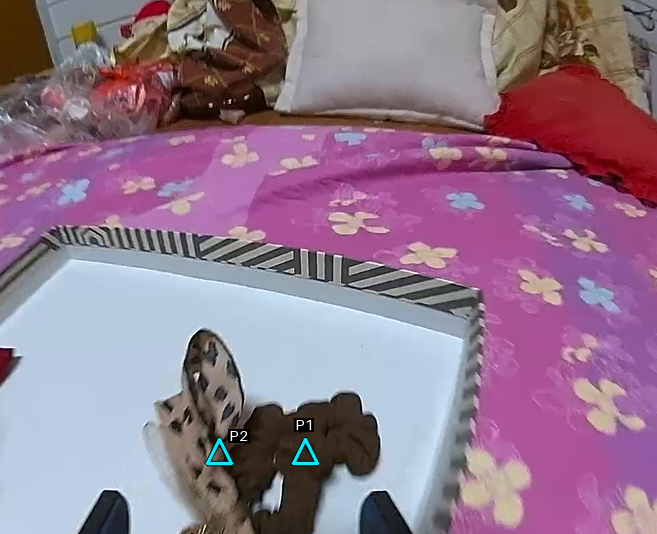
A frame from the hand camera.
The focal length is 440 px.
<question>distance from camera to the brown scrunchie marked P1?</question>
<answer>6 in</answer>
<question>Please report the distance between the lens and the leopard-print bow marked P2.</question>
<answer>6 in</answer>
